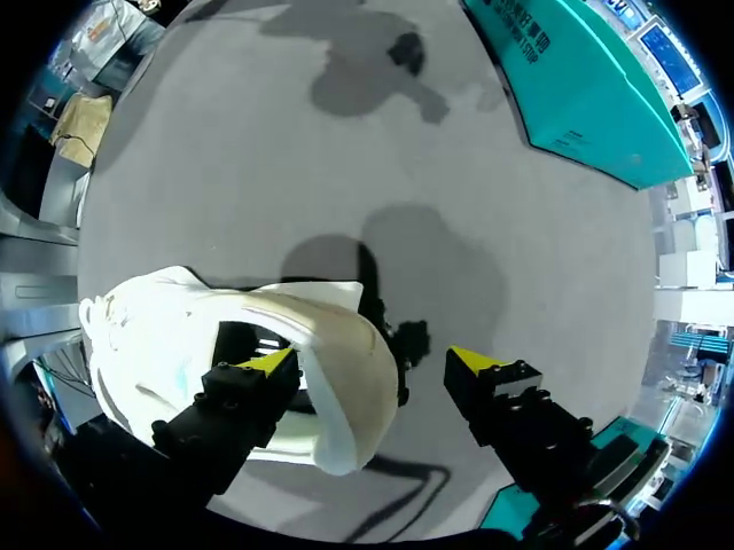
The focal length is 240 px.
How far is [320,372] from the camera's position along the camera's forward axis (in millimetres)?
74

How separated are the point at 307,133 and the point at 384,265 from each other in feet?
0.416

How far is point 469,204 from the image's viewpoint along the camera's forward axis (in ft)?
0.600

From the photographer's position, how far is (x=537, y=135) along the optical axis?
0.578 feet

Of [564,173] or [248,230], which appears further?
[564,173]

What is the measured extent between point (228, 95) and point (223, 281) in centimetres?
19.2

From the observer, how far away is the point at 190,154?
0.170 meters

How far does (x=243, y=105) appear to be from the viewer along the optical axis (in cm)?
17.5

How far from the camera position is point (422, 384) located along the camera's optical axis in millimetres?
174

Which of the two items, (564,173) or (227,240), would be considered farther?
(564,173)

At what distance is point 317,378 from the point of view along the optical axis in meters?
0.074

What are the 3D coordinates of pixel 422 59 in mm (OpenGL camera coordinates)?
(54, 221, -189)

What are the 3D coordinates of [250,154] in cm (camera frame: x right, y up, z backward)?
(-10.4, 9.4, -17.4)

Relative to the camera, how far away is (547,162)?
0.191 metres

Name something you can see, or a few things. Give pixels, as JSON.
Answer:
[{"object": "shoe", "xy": [173, 332]}]

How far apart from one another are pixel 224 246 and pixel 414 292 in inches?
6.07

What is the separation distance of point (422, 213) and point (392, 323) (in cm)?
8.6
